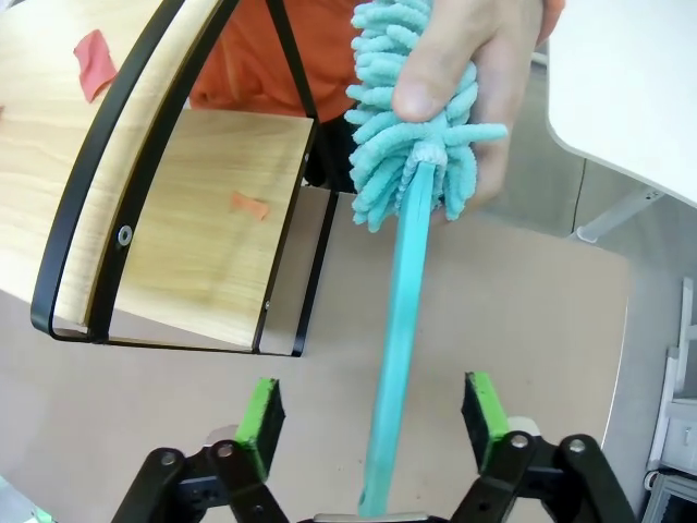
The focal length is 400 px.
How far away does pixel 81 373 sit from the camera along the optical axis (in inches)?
20.06

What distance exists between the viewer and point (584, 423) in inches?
14.53

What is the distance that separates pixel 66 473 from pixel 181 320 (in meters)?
0.457

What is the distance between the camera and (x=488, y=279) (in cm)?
42.7

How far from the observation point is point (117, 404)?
1.600 ft

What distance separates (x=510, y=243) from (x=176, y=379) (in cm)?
44.5

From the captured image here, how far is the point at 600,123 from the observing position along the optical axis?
0.435 metres

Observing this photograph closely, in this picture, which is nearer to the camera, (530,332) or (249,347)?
(249,347)

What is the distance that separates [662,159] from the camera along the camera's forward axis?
1.335ft

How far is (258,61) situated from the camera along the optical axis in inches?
19.52

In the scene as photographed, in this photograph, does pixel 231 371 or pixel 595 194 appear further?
pixel 595 194

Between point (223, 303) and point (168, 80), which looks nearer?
point (168, 80)

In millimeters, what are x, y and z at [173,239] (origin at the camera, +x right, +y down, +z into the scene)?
(-144, -30, 331)

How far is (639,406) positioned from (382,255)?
1.234 metres

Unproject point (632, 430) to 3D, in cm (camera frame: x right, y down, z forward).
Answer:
(101.0, 54.2, 101.5)

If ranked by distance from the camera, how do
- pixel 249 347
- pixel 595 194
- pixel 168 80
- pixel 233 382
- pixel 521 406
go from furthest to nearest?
pixel 595 194 > pixel 233 382 > pixel 521 406 > pixel 249 347 > pixel 168 80

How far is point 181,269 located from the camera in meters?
0.323

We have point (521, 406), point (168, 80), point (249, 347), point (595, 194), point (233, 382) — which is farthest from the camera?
point (595, 194)

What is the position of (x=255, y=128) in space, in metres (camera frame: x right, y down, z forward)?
(-0.075, -0.132, 0.342)

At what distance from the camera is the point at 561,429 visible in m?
0.375

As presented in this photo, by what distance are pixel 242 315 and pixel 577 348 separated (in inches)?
14.22

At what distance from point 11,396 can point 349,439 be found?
0.634m

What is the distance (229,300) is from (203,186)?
0.107m
